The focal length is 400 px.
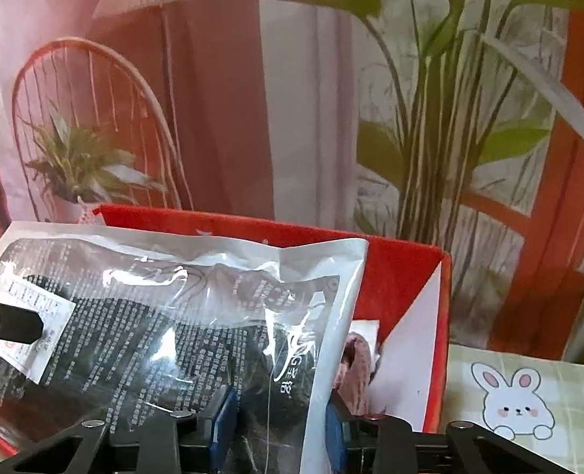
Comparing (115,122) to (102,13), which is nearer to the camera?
(102,13)

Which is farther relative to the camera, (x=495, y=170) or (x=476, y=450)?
(x=495, y=170)

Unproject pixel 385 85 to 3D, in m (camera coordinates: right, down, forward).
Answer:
(0.088, -0.145, 0.356)

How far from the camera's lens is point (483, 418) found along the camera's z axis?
0.902ft

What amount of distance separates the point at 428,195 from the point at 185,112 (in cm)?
27.5

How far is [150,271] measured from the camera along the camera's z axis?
183 mm

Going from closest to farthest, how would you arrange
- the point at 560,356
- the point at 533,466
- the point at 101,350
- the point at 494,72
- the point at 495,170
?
the point at 533,466, the point at 101,350, the point at 494,72, the point at 495,170, the point at 560,356

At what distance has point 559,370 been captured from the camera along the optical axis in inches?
12.49

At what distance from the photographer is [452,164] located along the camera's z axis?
14.56 inches

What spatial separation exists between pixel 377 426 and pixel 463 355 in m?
0.305

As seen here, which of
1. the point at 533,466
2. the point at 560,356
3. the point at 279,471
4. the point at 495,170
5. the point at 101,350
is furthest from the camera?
the point at 560,356

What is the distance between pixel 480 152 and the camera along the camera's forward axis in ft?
1.151

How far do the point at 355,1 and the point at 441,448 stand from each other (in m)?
0.360

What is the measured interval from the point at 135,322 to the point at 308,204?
310mm

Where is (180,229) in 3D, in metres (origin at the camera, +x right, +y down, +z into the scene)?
(-0.090, -0.008, 0.322)

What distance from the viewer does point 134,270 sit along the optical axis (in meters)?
0.185

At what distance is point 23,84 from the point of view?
1.694ft

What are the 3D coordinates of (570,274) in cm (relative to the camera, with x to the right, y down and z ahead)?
(28.0, 2.5, 33.4)

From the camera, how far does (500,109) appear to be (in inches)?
12.57

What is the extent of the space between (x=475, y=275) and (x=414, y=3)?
283 mm

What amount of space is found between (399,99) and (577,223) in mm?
205

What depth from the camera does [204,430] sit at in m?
0.092

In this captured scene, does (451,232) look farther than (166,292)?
Yes
